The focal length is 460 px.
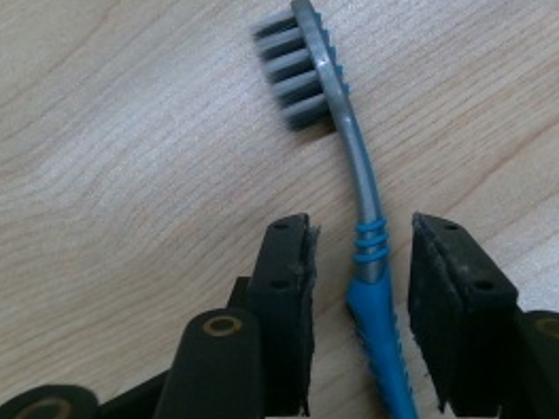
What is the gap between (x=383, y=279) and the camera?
107 millimetres

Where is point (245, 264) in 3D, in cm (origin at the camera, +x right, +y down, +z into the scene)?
(-0.9, 1.4, 12.1)

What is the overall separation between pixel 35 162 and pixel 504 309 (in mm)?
121

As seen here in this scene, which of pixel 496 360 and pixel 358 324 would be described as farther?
pixel 358 324

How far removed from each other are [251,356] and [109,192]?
8.0 centimetres

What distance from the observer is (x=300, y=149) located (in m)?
0.120

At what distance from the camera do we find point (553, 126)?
0.110 meters

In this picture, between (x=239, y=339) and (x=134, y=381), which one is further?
(x=134, y=381)

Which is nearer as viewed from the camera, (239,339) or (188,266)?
(239,339)

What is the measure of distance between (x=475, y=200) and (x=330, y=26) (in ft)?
0.189

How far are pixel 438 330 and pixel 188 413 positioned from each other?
0.151 feet

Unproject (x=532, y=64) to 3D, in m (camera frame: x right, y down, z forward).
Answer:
(0.063, -0.036, 0.111)

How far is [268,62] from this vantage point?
0.111 metres

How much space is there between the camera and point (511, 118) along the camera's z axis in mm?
112

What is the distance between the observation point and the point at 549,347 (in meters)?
0.061

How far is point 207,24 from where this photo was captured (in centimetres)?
12.4

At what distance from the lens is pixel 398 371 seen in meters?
0.104

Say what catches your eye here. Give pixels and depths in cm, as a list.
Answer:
- toothbrush (366, 279): 10.7 cm
